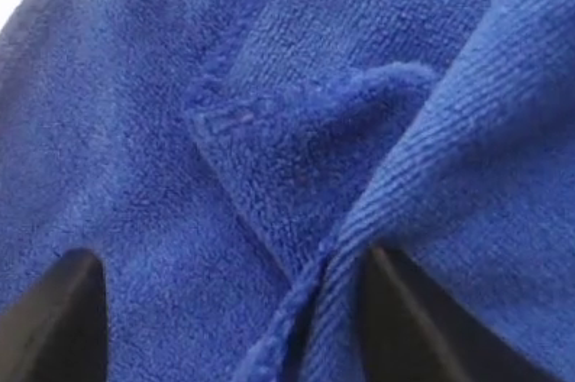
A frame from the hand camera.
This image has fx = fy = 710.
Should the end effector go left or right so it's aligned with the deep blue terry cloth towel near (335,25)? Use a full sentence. With respect to the fingers, the deep blue terry cloth towel is located on the right.
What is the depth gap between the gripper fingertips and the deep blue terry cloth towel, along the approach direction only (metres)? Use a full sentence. Moving straight along its axis, the tool tip reaches the level of the deep blue terry cloth towel after 0.046 meters.
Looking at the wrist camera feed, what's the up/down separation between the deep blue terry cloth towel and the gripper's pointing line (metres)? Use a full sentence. Relative to where the jaws point in the wrist view, the deep blue terry cloth towel is 0.036 meters up.
